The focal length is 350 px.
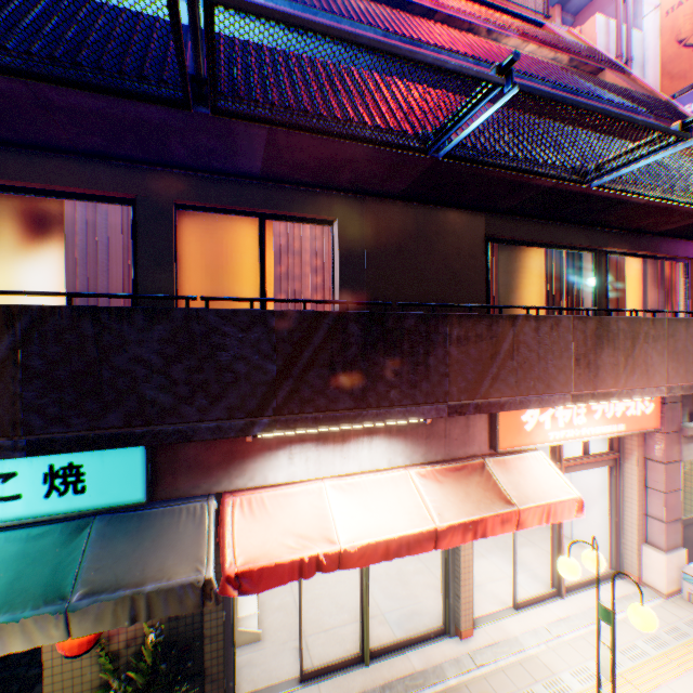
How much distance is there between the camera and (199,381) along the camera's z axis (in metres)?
3.19

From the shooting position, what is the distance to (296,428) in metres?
3.51

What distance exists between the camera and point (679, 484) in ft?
22.9

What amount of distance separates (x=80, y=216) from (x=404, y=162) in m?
4.04

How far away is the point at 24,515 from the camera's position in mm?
3578

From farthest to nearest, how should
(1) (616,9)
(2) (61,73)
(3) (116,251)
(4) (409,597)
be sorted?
(1) (616,9), (4) (409,597), (3) (116,251), (2) (61,73)

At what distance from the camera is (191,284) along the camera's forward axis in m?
4.79

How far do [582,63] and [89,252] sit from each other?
14.0m

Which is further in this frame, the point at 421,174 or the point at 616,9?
the point at 616,9

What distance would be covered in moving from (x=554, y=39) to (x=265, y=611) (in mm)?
17376

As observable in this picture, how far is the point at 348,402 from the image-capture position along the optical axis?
3.67 metres

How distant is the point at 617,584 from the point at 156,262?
34.1ft

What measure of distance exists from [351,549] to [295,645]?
11.1 ft

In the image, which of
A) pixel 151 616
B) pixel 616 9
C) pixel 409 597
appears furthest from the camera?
pixel 616 9

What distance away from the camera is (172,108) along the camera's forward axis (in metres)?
3.13

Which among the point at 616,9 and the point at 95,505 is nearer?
the point at 95,505

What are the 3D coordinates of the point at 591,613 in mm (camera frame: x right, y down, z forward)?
(4526, 4926, 6395)

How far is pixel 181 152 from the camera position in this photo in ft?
13.0

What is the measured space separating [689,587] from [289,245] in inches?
384

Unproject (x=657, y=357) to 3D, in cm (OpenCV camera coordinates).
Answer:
(478, 17, 532)

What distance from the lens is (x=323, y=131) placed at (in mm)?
3590

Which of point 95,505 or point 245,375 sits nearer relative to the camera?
point 245,375

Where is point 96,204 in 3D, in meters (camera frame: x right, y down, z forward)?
(-3.12, -1.78, 4.33)
